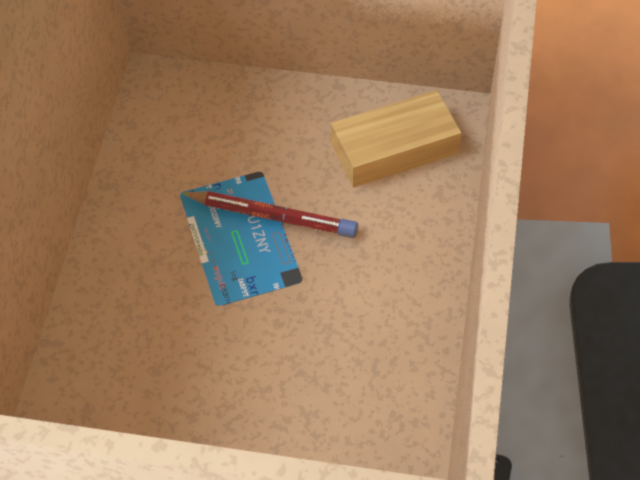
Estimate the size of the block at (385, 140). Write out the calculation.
Real span ≈ 7.6 cm
Opposite edges: (337, 156), (453, 119)
Span in the image = √((453 - 337)² + (156 - 119)²) = 122 px
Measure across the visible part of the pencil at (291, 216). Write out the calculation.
Real span ≈ 11.0 cm
Opposite edges: (184, 194), (357, 230)
Span in the image = √((357 - 184)² + (230 - 194)²) = 177 px
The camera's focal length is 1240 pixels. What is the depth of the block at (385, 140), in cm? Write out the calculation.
Distance from the camera = focal length · real span / span in the image = 1240 · 7.6 / 122 = 77.2 cm
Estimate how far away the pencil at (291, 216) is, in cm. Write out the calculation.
Distance from the camera = focal length · real span / span in the image = 1240 · 11.0 / 177 = 77.1 cm
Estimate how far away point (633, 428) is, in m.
0.673
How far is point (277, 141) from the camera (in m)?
0.792
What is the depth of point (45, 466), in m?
0.462
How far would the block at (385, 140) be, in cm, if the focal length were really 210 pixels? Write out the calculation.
Distance from the camera = focal length · real span / span in the image = 210 · 7.6 / 122 = 13.1 cm
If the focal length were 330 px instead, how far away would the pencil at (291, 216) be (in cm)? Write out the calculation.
Distance from the camera = focal length · real span / span in the image = 330 · 11.0 / 177 = 20.5 cm
